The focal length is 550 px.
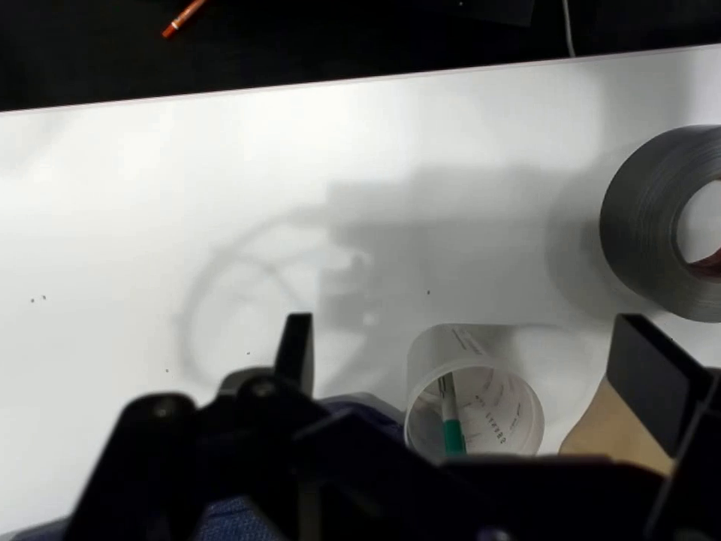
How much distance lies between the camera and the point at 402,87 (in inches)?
16.38

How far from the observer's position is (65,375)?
1.514ft

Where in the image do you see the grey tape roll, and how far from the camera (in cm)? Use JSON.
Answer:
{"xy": [645, 226], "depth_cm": 38.9}

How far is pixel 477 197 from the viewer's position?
0.44 m

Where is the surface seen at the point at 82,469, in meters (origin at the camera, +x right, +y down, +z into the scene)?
(-0.244, 0.176, 0.483)

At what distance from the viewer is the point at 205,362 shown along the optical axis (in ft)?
1.52

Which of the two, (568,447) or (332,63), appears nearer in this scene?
(568,447)

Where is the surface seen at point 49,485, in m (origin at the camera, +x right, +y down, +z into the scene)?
(-0.276, 0.191, 0.486)

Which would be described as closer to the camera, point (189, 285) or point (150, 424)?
point (150, 424)

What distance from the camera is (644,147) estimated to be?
412 millimetres

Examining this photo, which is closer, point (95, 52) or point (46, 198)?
point (46, 198)

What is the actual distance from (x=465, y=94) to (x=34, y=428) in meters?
0.45

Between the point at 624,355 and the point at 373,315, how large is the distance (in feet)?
1.02

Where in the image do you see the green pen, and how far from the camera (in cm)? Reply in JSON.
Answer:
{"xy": [450, 415], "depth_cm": 41.5}

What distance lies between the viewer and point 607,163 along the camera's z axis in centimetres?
43.4

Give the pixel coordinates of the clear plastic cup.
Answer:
(492, 402)

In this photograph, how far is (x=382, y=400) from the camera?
0.48 meters

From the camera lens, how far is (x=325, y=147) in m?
0.42

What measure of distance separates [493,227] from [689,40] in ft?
3.21

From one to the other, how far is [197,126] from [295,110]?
0.08 metres

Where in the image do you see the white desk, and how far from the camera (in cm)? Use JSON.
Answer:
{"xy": [67, 233], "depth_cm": 43.3}
